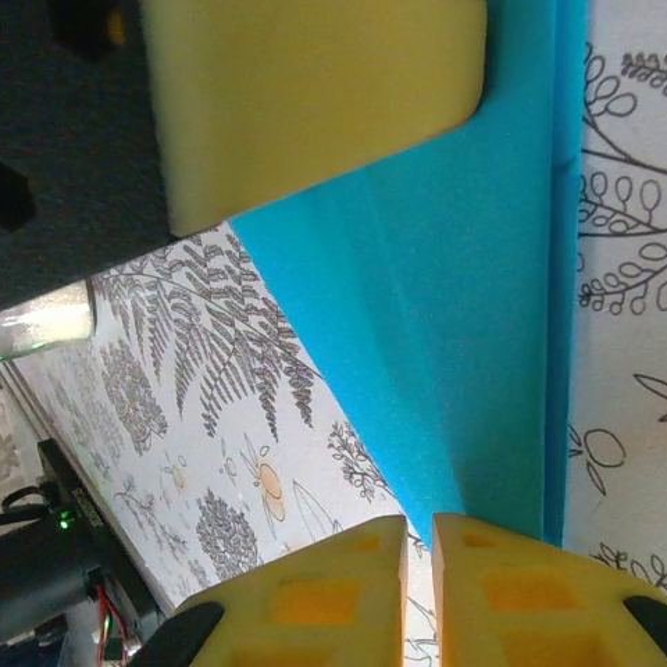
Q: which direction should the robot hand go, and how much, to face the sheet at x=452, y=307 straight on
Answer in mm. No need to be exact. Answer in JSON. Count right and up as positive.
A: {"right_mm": 5, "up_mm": 40}
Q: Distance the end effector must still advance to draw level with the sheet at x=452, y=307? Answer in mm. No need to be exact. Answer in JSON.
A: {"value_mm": 8}
